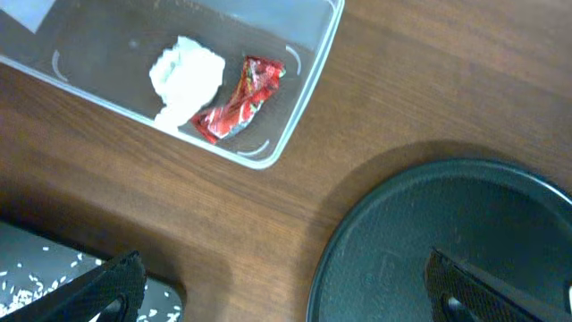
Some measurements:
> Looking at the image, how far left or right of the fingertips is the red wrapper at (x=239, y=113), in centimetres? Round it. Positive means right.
-5
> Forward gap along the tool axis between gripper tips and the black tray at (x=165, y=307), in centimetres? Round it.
12
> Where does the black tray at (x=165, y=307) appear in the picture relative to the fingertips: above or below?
Below
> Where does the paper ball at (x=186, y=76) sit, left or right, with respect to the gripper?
left
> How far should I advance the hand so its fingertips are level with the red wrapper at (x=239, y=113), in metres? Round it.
0.22
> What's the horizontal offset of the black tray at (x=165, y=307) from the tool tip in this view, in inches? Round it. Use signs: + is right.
-5
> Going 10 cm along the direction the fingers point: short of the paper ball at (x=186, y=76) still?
Yes
